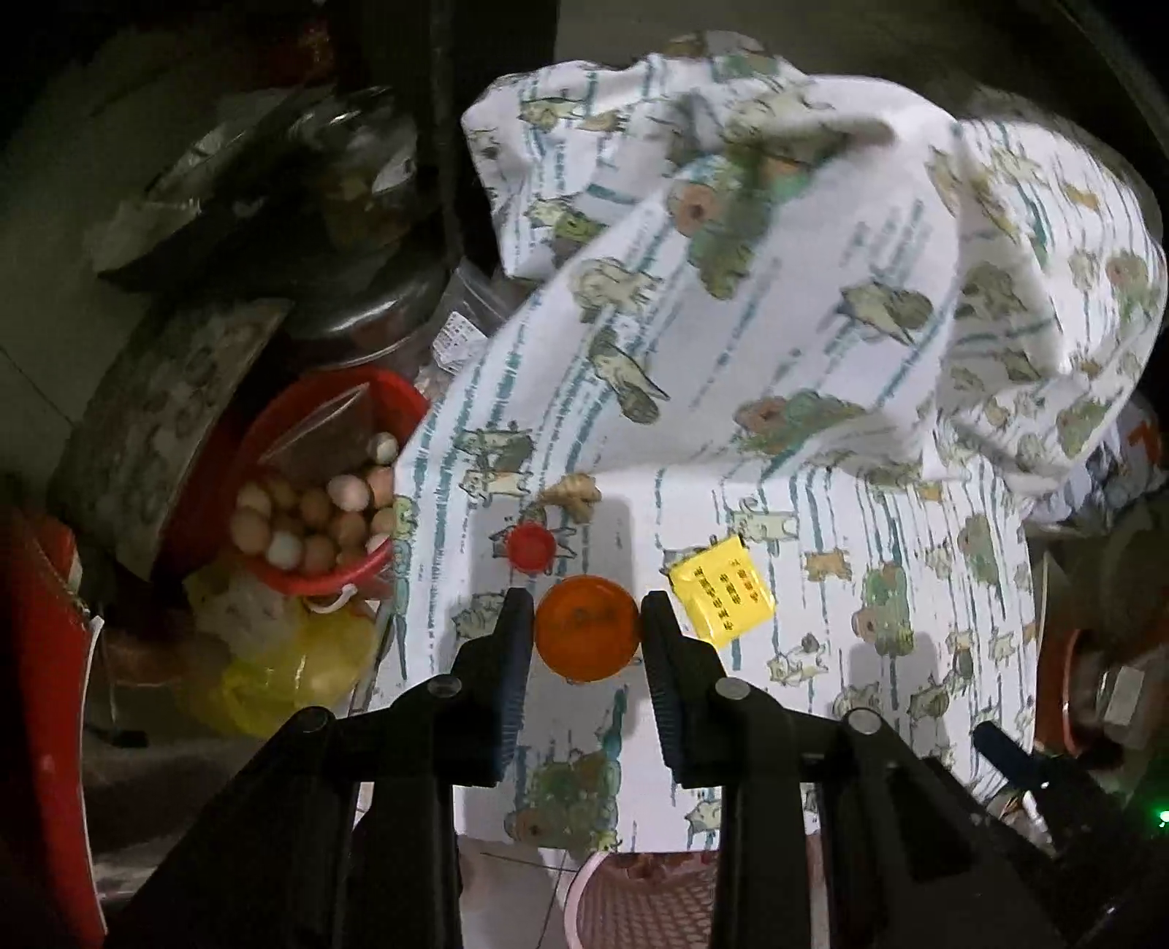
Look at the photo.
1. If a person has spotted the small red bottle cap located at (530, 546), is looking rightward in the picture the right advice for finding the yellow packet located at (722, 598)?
yes
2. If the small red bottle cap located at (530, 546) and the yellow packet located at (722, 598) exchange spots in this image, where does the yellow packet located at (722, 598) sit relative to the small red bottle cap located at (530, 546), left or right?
left
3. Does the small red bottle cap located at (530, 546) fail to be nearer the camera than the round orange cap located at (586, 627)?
yes
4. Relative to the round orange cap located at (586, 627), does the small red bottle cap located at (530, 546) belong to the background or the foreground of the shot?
the background
